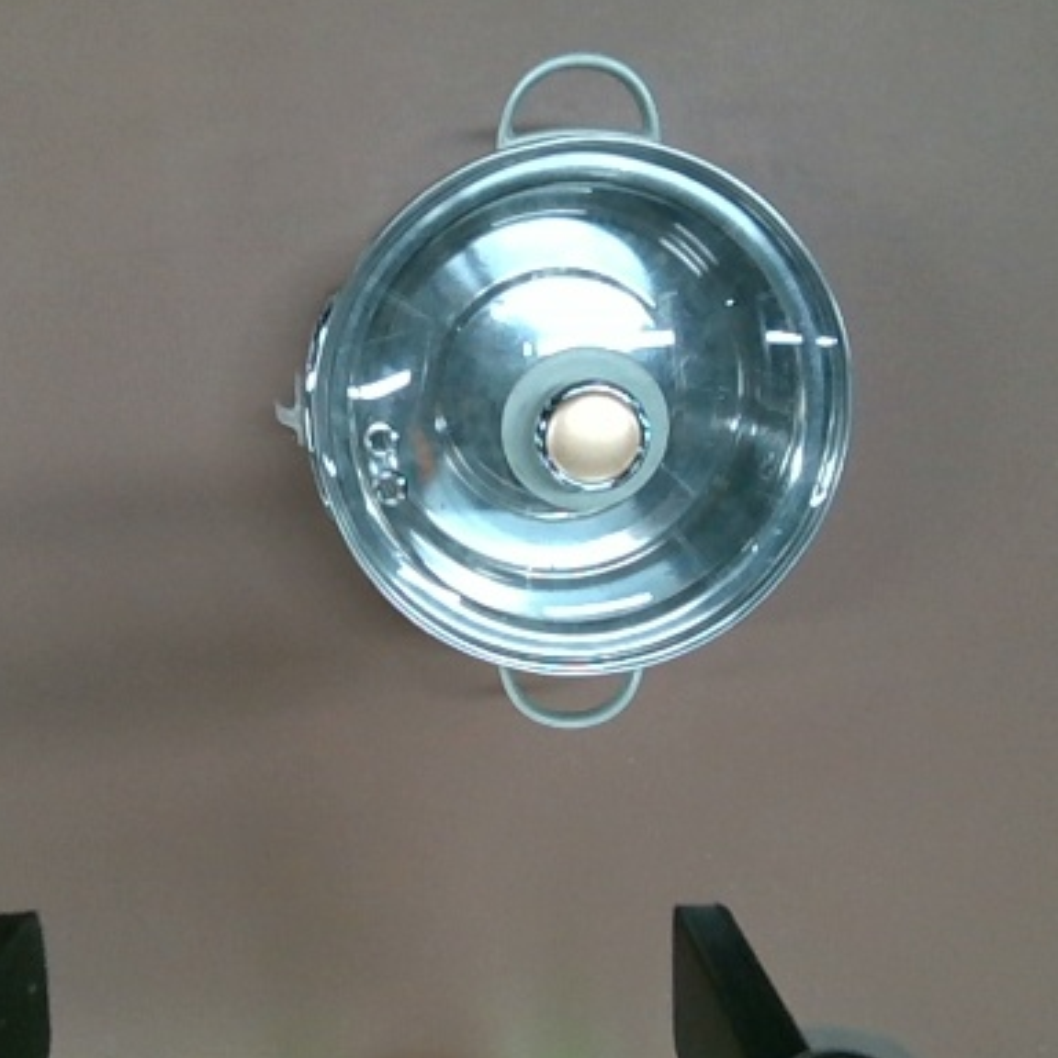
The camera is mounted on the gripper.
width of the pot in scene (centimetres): 24
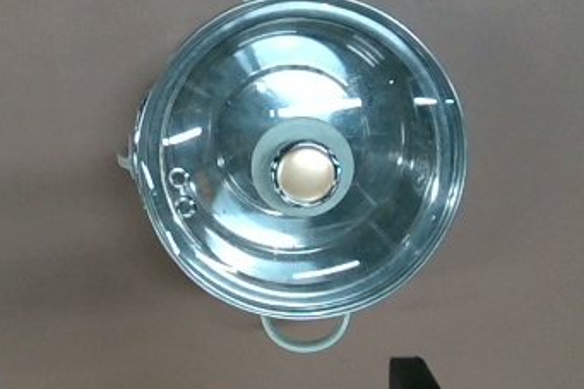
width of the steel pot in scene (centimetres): 24
